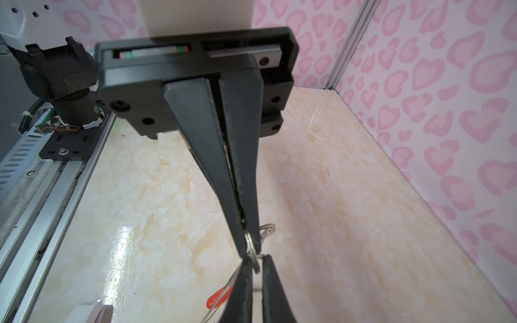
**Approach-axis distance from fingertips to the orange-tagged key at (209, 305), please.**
approx. 7.3 cm

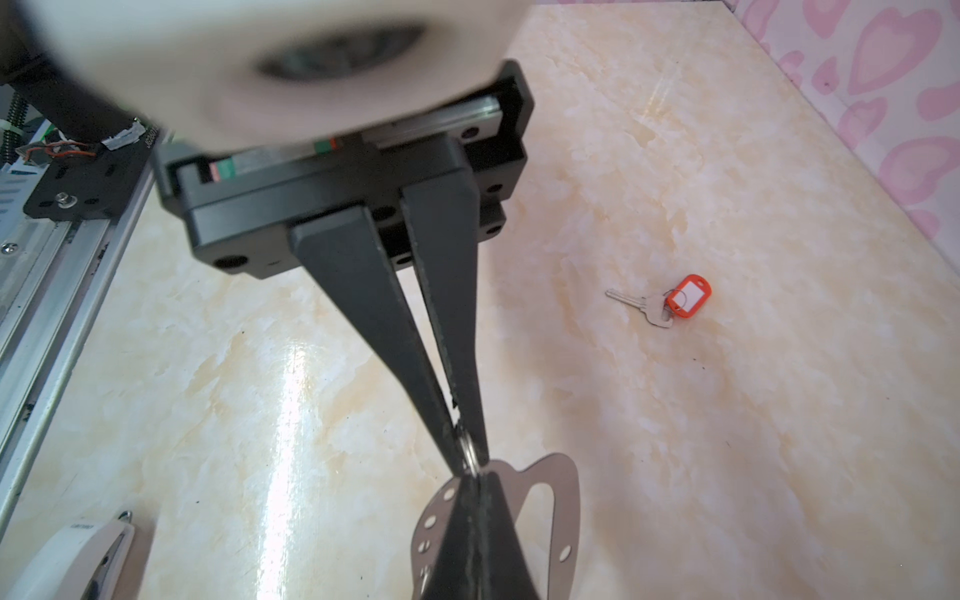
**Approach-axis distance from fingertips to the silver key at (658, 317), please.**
approx. 16.6 cm

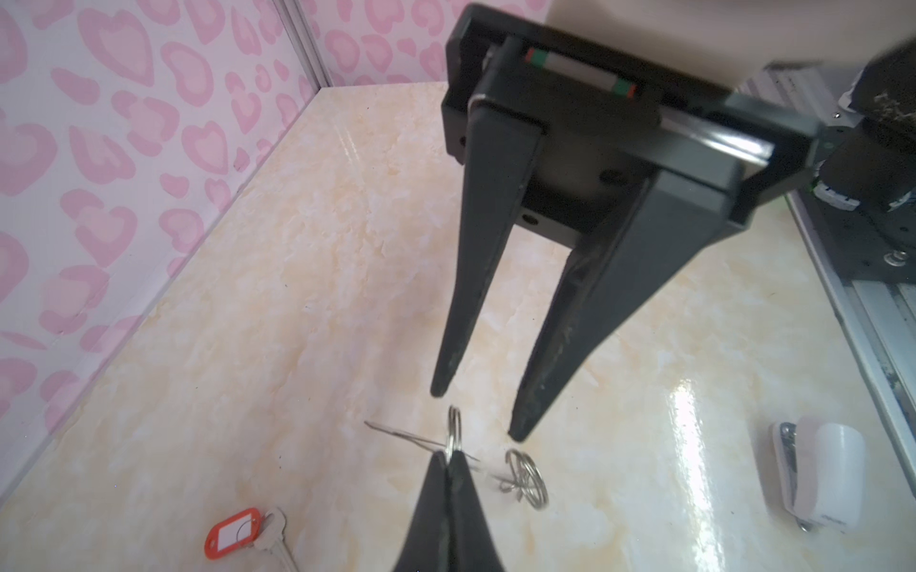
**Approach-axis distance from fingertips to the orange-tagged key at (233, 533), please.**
approx. 8.5 cm

